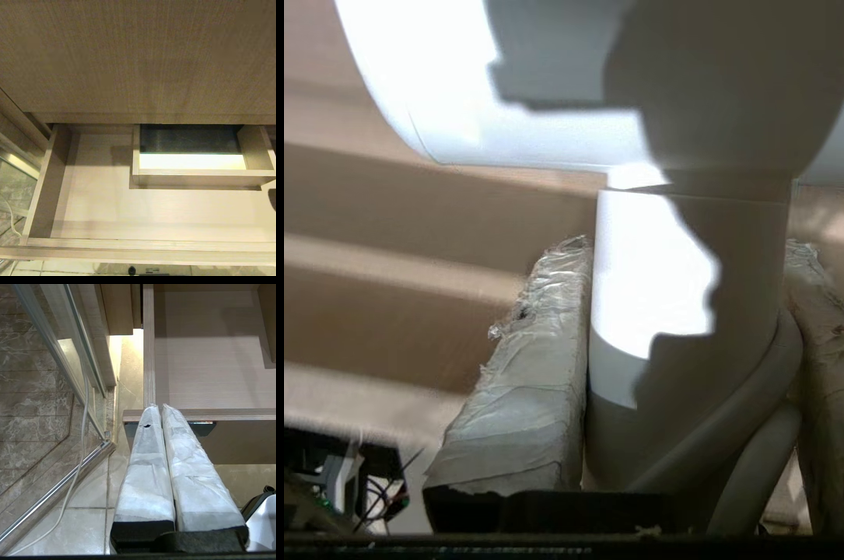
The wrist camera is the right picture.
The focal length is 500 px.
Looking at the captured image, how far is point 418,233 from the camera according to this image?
318mm

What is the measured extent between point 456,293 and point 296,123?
0.211 meters

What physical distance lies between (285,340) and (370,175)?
15.5 cm

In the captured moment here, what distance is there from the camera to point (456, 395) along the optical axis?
23.9 cm

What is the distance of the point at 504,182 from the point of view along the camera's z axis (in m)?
0.379

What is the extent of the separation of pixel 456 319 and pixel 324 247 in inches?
3.65

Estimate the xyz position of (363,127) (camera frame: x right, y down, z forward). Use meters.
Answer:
(-0.141, -0.109, 0.385)

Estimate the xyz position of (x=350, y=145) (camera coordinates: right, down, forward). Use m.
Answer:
(-0.154, -0.098, 0.394)

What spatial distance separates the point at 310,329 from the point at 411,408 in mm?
74

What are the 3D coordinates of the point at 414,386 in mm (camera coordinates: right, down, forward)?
(-65, 48, 236)

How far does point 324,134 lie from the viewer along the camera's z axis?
395 millimetres

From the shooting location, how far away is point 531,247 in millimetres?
315

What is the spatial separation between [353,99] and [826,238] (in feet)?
1.144

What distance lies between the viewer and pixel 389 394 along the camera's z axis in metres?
0.234

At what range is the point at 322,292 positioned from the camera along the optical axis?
28.6cm

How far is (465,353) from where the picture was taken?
0.827 ft

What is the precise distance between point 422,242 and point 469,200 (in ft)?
0.187

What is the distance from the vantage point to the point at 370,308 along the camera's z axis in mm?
278
